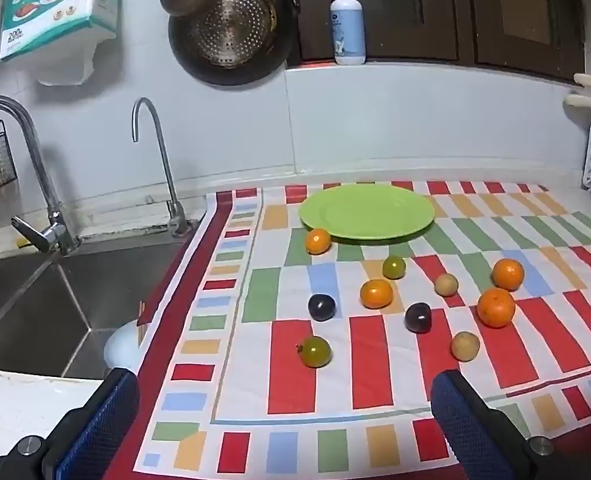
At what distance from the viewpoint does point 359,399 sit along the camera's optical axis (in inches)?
10.36

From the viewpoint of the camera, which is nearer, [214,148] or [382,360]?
[382,360]

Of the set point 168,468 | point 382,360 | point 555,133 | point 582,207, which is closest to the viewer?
point 168,468

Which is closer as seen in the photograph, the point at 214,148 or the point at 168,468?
the point at 168,468

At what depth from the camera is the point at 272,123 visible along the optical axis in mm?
636

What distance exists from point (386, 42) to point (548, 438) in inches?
27.70

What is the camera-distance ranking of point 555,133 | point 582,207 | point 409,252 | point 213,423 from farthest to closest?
point 555,133, point 582,207, point 409,252, point 213,423

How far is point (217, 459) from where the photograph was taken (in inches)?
8.70

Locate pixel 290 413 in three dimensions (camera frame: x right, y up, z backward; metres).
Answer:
(-0.003, -0.138, -0.257)

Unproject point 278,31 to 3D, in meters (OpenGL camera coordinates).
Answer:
(-0.027, 0.354, -0.522)

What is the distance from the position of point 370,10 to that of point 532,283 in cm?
58.8

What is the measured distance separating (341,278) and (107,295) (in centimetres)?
50.5

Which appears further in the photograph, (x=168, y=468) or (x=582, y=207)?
(x=582, y=207)

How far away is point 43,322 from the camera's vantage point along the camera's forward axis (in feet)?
1.803

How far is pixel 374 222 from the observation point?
1.786ft

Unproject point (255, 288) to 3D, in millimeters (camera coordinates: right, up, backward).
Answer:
(-48, -59, -418)

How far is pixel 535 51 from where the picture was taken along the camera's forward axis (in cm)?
59.6

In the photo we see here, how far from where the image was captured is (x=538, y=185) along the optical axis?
655 mm

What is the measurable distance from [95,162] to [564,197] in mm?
1011

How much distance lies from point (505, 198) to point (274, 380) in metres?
0.580

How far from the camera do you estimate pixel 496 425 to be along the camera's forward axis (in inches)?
2.75

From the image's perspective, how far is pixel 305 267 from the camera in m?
0.450

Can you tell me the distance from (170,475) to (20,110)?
2.186 feet
